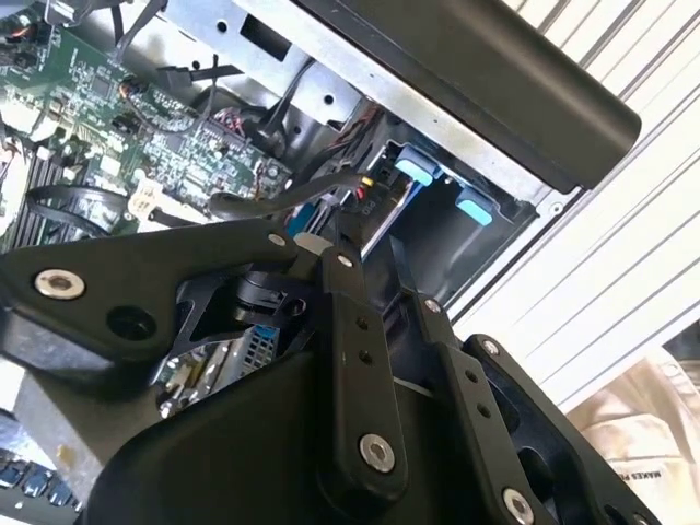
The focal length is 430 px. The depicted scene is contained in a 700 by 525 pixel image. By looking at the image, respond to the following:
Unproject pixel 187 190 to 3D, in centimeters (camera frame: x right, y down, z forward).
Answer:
(-12.5, -5.5, 33.6)

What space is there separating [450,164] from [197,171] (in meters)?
0.217

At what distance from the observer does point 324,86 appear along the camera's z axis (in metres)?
0.219

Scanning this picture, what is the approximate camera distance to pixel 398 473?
6.3 cm

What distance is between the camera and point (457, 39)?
14.4 centimetres

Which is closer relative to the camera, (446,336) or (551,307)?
(446,336)

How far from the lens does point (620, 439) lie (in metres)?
0.590

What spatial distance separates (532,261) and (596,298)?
3.01 inches

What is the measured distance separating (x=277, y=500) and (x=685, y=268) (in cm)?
44.1

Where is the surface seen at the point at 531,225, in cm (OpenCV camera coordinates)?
(7.5, -1.5, 17.8)

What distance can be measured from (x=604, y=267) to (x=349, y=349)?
0.372 m

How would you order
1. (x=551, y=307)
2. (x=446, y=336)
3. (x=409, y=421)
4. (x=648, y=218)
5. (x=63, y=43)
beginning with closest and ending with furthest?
(x=409, y=421) < (x=446, y=336) < (x=63, y=43) < (x=648, y=218) < (x=551, y=307)

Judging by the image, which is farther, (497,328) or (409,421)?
(497,328)

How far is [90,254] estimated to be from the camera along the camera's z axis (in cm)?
7.4

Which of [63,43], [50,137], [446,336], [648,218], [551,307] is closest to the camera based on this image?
[446,336]

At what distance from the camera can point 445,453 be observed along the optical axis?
0.253ft

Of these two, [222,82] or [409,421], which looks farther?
[222,82]

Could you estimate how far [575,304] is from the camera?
401mm

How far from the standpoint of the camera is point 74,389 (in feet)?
0.209

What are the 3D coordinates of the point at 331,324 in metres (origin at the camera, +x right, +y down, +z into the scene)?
(-0.003, 0.013, 0.088)

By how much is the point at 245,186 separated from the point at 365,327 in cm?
26.4

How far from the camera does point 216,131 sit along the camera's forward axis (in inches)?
12.12

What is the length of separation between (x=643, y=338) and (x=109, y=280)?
0.483m
